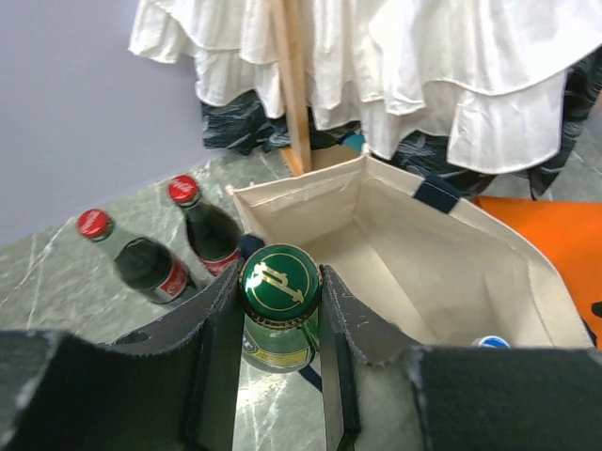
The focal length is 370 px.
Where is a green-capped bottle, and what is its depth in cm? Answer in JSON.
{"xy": [280, 279], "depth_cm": 11.9}
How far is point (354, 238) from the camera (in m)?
0.60
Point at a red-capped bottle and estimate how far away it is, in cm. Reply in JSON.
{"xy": [149, 268], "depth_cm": 39.1}
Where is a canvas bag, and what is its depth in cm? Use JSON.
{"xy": [437, 267], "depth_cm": 46.7}
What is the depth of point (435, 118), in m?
0.46
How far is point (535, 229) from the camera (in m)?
0.55
